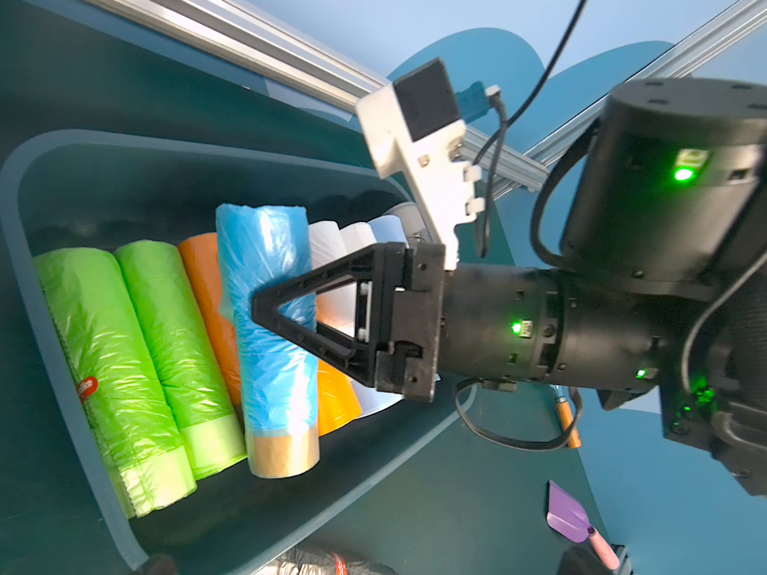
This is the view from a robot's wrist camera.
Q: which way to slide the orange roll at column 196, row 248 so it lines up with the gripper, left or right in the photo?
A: right
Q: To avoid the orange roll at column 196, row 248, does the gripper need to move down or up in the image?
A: down
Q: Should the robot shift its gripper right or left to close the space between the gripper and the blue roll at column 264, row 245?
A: left
